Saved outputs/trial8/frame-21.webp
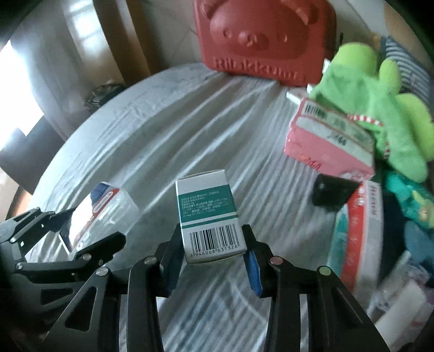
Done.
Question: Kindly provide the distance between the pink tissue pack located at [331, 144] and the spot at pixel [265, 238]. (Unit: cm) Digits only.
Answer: 12.1

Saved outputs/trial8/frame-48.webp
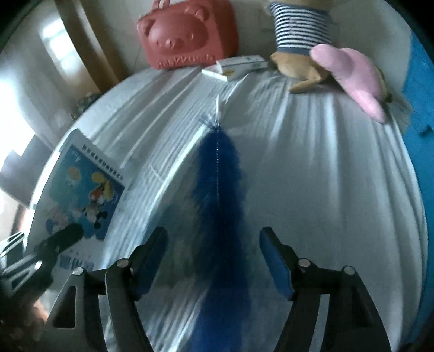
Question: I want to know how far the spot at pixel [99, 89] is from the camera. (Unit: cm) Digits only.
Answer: 61.5

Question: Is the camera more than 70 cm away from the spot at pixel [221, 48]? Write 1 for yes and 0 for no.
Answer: 0

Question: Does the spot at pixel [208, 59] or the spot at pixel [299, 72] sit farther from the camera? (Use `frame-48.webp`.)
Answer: spot at pixel [208, 59]

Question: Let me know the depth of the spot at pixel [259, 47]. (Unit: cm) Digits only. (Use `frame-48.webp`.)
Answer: 40.0

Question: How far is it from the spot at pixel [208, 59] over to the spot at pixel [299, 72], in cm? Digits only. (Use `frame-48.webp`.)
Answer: 25.7

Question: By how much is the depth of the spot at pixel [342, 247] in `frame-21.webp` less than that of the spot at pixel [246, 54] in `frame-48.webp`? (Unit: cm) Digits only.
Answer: 33.8

